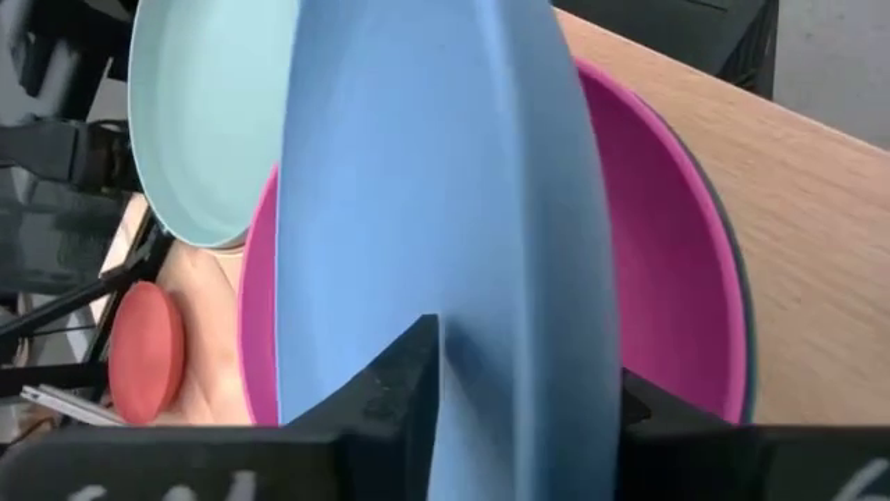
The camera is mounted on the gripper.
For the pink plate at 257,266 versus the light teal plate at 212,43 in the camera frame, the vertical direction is down.
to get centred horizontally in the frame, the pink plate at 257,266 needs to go right.
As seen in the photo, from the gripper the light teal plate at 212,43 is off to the left.
